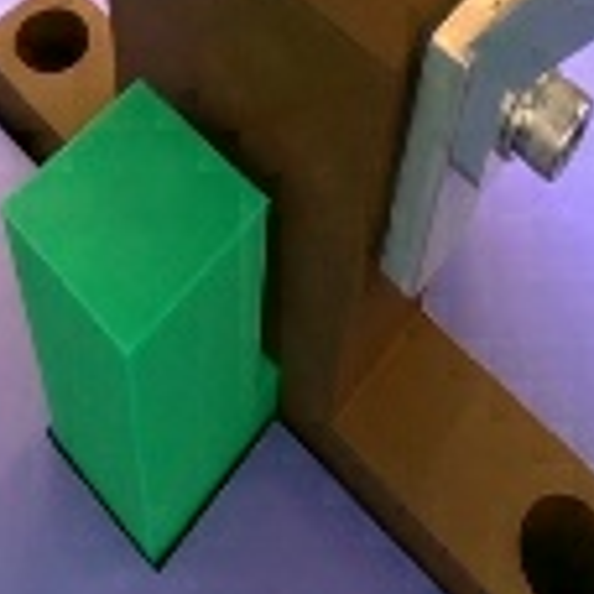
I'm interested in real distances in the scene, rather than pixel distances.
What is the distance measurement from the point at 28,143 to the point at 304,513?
10.1 centimetres

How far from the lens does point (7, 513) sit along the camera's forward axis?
0.16 m

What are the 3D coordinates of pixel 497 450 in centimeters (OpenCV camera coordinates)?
(4.0, 2.3, 16.8)

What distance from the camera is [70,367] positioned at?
0.442ft

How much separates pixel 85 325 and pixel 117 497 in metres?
0.04

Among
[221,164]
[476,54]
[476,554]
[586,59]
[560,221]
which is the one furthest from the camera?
[586,59]

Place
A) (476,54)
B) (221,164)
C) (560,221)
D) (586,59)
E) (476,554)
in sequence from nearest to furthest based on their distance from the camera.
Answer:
(476,54)
(221,164)
(476,554)
(560,221)
(586,59)

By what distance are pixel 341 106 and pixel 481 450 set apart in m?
0.07

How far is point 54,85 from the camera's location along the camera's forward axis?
0.20m

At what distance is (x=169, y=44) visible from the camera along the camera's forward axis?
0.14 metres

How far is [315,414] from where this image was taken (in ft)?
0.54

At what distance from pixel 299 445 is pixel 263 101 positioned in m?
0.06

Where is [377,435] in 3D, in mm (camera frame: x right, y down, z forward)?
(16, 20, 165)

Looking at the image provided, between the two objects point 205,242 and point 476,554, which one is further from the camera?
point 476,554

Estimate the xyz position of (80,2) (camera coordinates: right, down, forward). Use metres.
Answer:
(-0.057, -0.058, 0.210)

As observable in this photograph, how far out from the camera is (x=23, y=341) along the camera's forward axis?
17.6 centimetres

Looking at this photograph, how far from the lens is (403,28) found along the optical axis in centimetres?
11.3

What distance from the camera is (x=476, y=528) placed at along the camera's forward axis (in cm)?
15.8

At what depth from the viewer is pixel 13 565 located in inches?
6.05

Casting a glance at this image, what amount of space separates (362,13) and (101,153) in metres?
0.05

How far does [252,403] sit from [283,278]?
2.3 cm

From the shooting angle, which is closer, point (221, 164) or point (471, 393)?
point (221, 164)

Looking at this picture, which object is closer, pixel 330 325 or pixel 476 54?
pixel 476 54
